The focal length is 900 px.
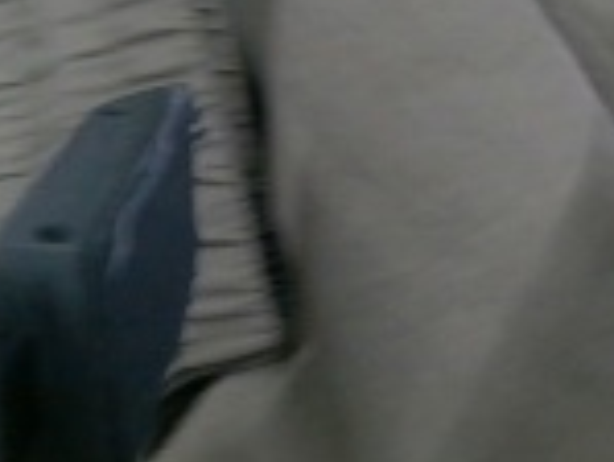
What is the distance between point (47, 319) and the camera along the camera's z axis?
0.077 metres

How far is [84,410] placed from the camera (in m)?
0.079

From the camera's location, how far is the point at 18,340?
7.8 cm

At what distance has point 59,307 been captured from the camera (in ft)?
0.251

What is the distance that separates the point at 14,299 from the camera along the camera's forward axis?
0.077m

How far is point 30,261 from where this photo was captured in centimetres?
7.6
